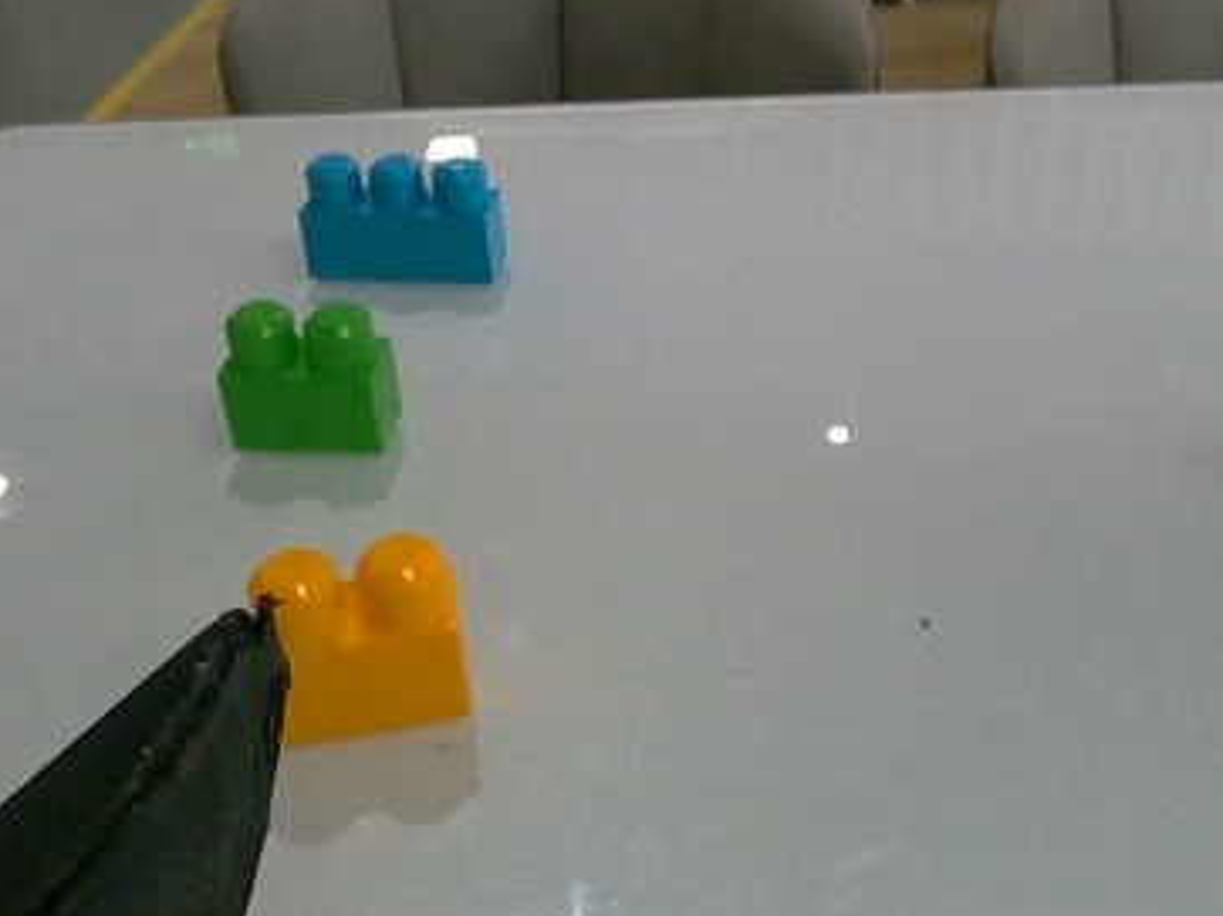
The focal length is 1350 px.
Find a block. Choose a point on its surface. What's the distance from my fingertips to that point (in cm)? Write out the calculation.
Where the fingertips would meet: pixel (789, 588), depth ≈ 10.2 cm
Block: pixel (376, 224), depth ≈ 66.5 cm
Forward = object depth - fingertip depth = 66.5 - 10.2 = 56.3 cm
Right of the fingertips ≈ -15.4 cm
Down from the fingertips ≈ -6.0 cm
Straight-line distance = sqrt(forward^2 + right^2 + down^2) = sqrt(56.3^2 + (-15.4)^2 + (-6.0)^2) = 58.7 cm
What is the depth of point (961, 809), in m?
0.391
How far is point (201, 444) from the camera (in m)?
0.566
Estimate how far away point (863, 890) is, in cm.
36.9
